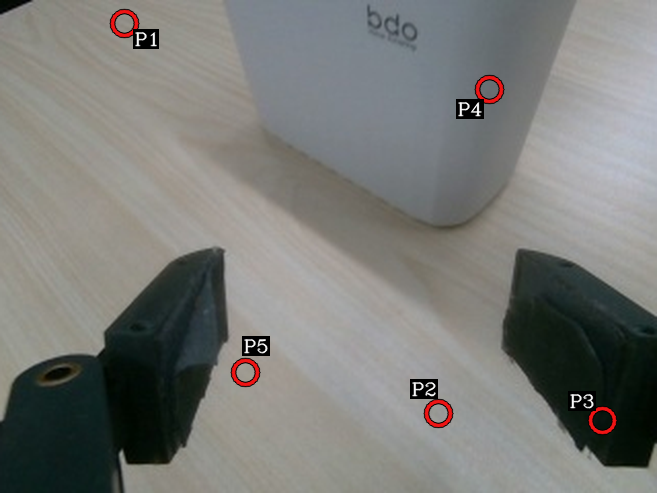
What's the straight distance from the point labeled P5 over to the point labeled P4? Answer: 14.0 cm
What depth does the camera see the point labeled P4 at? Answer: 14.8 cm
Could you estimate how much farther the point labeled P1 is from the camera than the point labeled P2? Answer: 19.9 cm
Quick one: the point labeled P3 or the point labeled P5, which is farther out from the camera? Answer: The point labeled P5
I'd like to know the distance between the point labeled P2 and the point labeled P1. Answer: 38.0 cm
